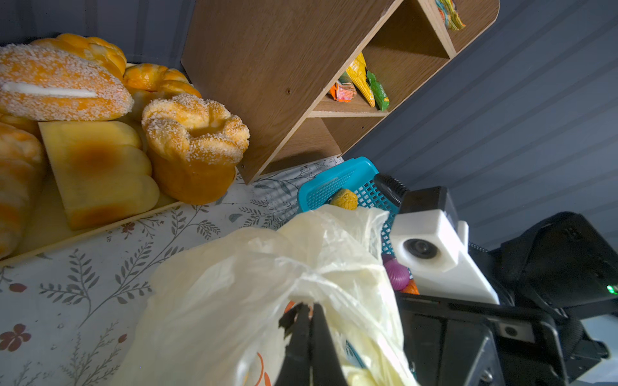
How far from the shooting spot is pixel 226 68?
335 millimetres

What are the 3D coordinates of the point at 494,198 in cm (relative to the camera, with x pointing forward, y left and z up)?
(52.2, -44.8, -1.1)

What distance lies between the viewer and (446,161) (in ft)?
1.811

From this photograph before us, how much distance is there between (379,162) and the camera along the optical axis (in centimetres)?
64.6

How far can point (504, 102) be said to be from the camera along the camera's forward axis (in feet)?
1.506

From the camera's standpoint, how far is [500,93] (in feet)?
1.502

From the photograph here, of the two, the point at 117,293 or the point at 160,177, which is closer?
the point at 117,293

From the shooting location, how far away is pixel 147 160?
0.807 ft

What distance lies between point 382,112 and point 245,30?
306mm

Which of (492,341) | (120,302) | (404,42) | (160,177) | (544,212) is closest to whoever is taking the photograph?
(492,341)

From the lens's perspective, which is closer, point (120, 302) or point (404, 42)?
point (120, 302)

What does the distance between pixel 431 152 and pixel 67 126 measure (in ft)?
2.155

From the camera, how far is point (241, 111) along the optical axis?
1.112ft

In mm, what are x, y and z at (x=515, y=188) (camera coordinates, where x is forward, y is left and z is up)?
(496, -472, 11)

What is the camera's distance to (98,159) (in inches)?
8.43

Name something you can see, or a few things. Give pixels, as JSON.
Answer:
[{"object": "plastic bag", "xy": [234, 293]}]

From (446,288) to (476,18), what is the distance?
0.455 meters

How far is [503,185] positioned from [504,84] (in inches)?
8.22
